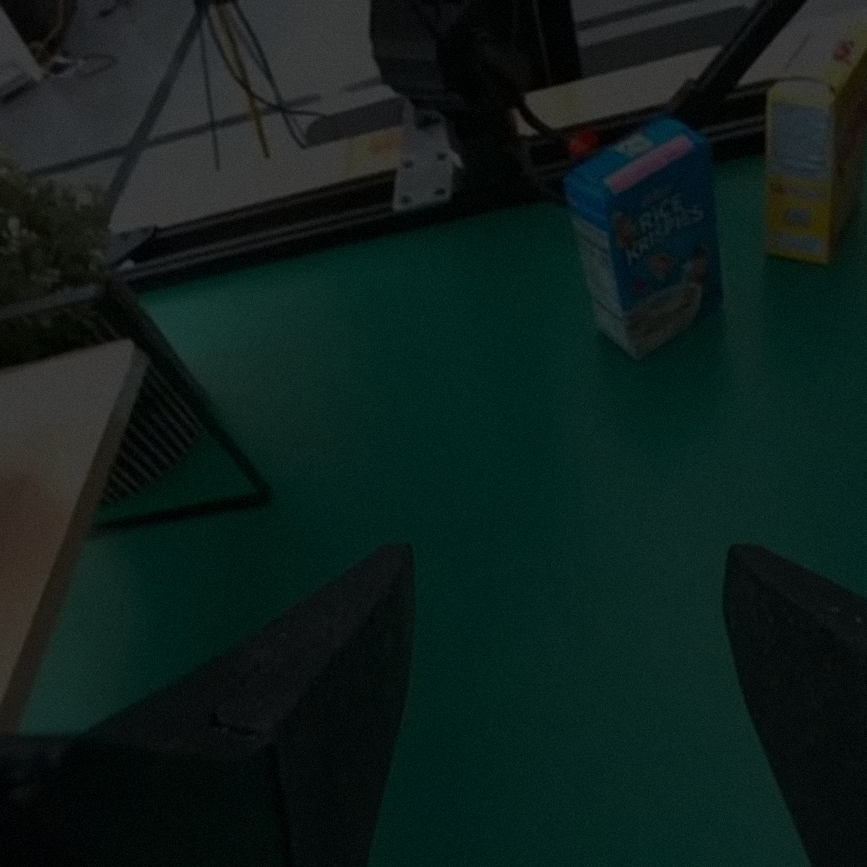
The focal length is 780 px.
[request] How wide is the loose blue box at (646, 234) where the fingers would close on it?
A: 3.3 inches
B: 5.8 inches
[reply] A: 3.3 inches
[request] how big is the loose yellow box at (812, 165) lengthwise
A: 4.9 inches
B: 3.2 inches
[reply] A: 4.9 inches
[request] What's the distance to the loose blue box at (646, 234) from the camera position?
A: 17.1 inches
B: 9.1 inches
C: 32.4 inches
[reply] A: 17.1 inches
